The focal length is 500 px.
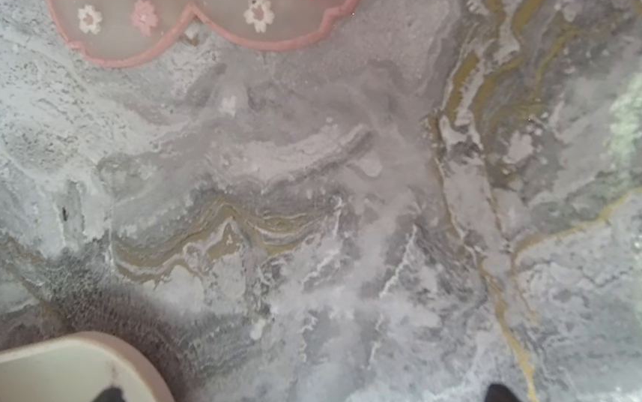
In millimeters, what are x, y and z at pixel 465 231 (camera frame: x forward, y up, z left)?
(147, -7, -40)

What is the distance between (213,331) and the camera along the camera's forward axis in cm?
17.8

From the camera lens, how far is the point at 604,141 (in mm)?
132

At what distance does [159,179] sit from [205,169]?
1.9 cm

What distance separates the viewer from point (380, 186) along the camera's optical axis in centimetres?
15.1

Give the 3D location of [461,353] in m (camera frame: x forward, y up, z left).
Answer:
(0.154, -0.040, -0.040)

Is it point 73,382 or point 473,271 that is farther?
point 73,382

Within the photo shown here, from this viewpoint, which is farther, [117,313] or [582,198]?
[117,313]

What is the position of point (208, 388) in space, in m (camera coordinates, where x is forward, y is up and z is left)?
(0.183, -0.059, 0.039)

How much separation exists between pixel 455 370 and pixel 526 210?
0.048 metres

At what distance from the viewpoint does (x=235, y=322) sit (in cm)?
17.5

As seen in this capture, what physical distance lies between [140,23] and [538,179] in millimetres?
132

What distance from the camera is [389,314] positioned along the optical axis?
15.8cm

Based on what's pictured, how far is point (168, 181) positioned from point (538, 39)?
121mm

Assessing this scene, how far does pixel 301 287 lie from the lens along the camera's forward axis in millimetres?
165

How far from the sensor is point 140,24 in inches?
6.42

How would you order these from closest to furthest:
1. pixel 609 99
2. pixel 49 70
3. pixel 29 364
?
pixel 609 99 < pixel 49 70 < pixel 29 364

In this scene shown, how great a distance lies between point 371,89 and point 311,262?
0.176ft

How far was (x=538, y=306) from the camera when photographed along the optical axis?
0.145m

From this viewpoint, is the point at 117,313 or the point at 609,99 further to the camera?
the point at 117,313

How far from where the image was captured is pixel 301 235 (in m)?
0.162

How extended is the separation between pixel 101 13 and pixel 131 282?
90 mm

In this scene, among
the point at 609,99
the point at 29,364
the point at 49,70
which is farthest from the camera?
the point at 29,364
